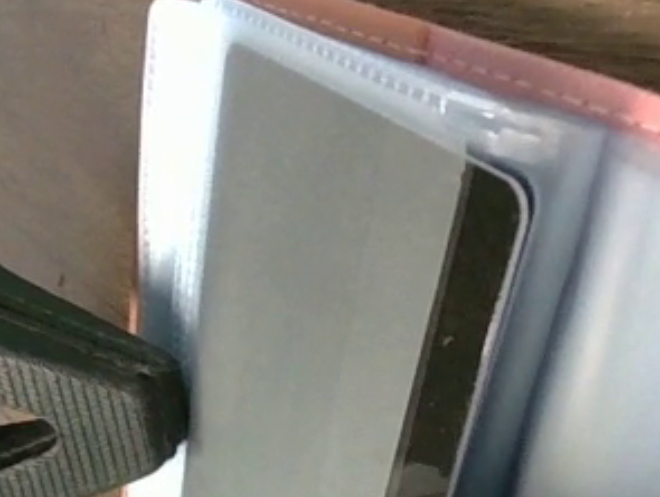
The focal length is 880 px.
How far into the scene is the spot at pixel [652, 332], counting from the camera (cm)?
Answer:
6.8
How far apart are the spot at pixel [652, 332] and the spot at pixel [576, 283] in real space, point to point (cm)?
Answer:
0.8
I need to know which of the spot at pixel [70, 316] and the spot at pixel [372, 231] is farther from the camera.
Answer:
spot at pixel [70, 316]
